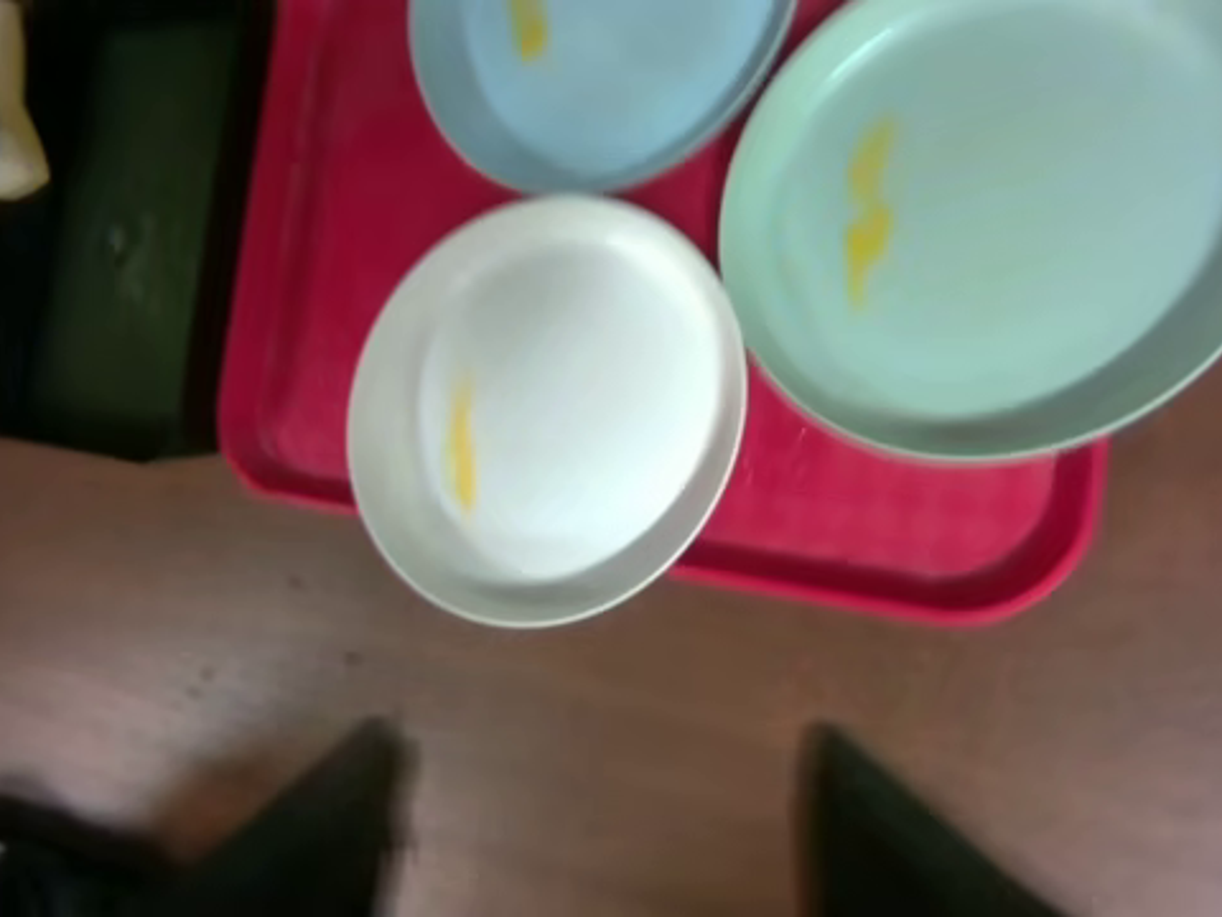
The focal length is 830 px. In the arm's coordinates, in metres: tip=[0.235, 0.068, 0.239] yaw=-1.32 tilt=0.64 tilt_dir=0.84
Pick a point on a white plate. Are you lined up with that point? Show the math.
White plate: at (548, 396)
Spot straight below the gripper: (840, 602)
Offset right in the image ≈ -0.126 m
Offset up in the image ≈ 0.086 m
Image right, in the arm's axes = (cos(yaw), sin(yaw)) = (cos(-1.32), sin(-1.32)) = (0.248, -0.969)
Image up, in the arm's axes = (-sin(yaw), cos(yaw)) = (0.969, 0.248)
Move = offset right * image right + offset up * image up = -0.126 * (0.248, -0.969) + 0.086 * (0.969, 0.248) = (0.052, 0.143) m
New position = tip + move = (0.235, 0.068) + (0.052, 0.143) = (0.287, 0.211) m
Distance to move = sqrt(0.052^2 + 0.143^2) = 0.152 m
Lined up (within 0.02 m)? 0.152 >= 0.02, so no
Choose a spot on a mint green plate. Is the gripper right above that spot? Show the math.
Mint green plate: at (1024, 174)
Spot straight below the gripper: (840, 602)
Offset right in the image ≈ 0.069 m
Offset up in the image ≈ 0.156 m
Image right, in the arm's axes = (cos(yaw), sin(yaw)) = (cos(-1.32), sin(-1.32)) = (0.248, -0.969)
Image up, in the arm's axes = (-sin(yaw), cos(yaw)) = (0.969, 0.248)
Move = offset right * image right + offset up * image up = 0.069 * (0.248, -0.969) + 0.156 * (0.969, 0.248) = (0.168, -0.028) m
New position = tip + move = (0.235, 0.068) + (0.168, -0.028) = (0.403, 0.040) m
Distance to move = sqrt(0.168^2 + (-0.028)^2) = 0.170 m
Lined up (within 0.02 m)? 0.170 >= 0.02, so no
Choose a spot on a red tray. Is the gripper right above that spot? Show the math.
Red tray: at (854, 531)
Spot straight below the gripper: (840, 602)
Offset right in the image ≈ 0.005 m
Offset up in the image ≈ 0.027 m
Image right, in the arm's axes = (cos(yaw), sin(yaw)) = (cos(-1.32), sin(-1.32)) = (0.248, -0.969)
Image up, in the arm's axes = (-sin(yaw), cos(yaw)) = (0.969, 0.248)
Move = offset right * image right + offset up * image up = 0.005 * (0.248, -0.969) + 0.027 * (0.969, 0.248) = (0.027, 0.002) m
New position = tip + move = (0.235, 0.068) + (0.027, 0.002) = (0.262, 0.070) m
Distance to move = sqrt(0.027^2 + 0.002^2) = 0.027 m
Lined up (within 0.02 m)? 0.027 >= 0.02, so no
